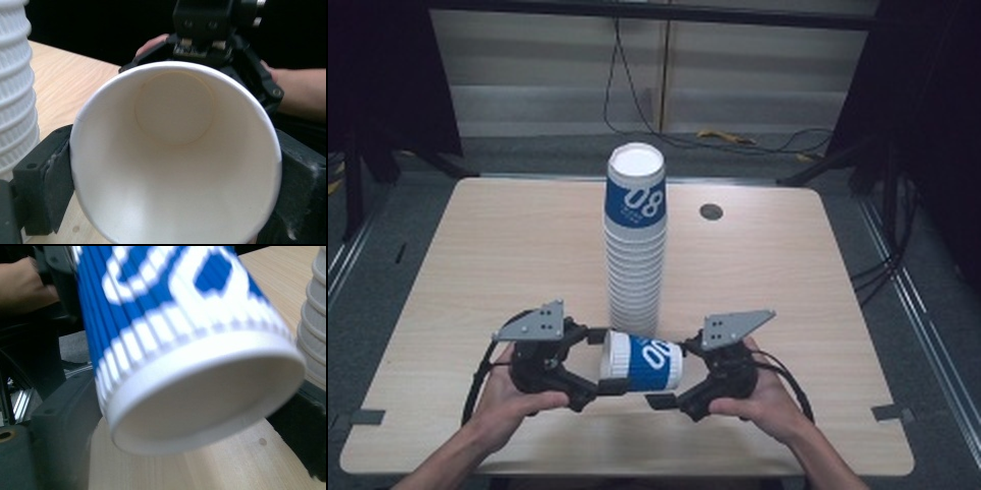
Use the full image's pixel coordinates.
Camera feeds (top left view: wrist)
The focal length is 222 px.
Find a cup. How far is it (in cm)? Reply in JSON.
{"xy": [176, 168], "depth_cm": 11.9}
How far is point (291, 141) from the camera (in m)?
0.077
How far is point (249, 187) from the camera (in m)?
0.083
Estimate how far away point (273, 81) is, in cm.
16.4
